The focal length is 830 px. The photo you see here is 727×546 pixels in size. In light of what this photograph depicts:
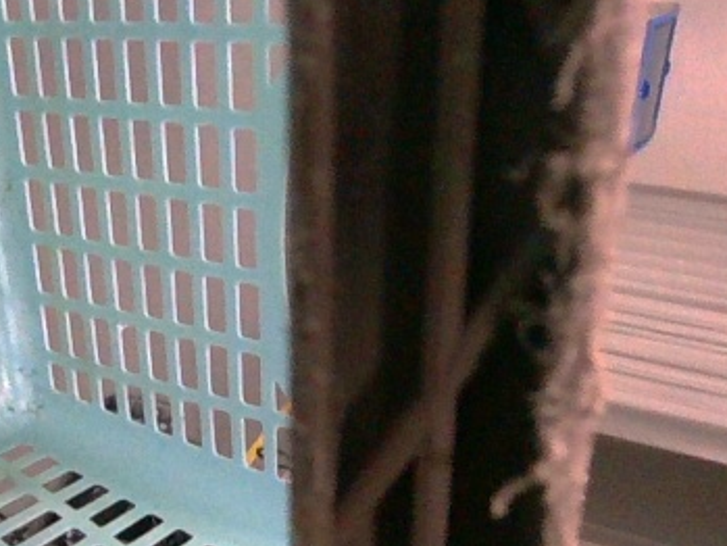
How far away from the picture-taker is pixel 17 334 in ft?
1.14

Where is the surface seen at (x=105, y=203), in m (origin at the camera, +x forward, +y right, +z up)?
(0.317, -0.099, 0.027)

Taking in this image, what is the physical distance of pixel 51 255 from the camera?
33.7cm

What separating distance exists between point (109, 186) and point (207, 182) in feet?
0.17

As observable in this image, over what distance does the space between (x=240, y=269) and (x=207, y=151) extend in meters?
0.04

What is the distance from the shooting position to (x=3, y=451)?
1.146 ft

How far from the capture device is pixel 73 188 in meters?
0.32

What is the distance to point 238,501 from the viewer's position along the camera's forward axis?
12.22 inches

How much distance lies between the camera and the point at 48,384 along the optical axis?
13.91 inches

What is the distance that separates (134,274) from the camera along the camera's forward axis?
1.045 ft

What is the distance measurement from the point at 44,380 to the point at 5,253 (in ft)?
0.19

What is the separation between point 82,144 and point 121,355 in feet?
0.28

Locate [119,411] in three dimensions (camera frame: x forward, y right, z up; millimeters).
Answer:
(339, -102, -58)

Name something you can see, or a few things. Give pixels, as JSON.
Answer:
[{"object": "brown ribbed handle", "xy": [453, 307]}]

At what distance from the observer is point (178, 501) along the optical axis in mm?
321
